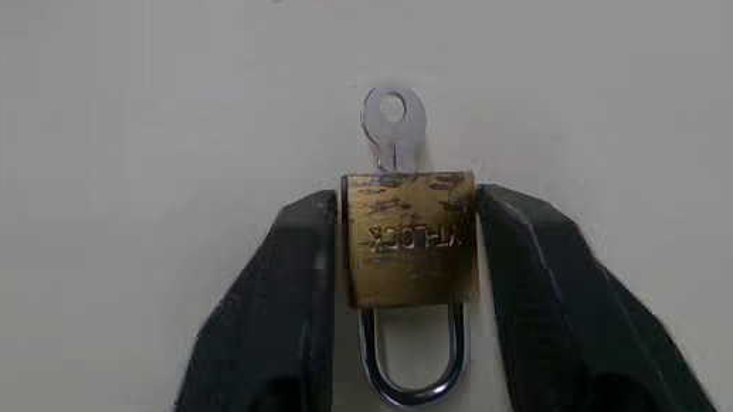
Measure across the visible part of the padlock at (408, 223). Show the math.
Actual size ≈ 6.1 cm
Opposite edges: (408, 89), (408, 405)
Apparent size = 405 − 89 = 316 px
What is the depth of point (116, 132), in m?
0.114
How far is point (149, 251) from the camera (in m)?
0.107
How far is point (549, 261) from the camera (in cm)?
7.1
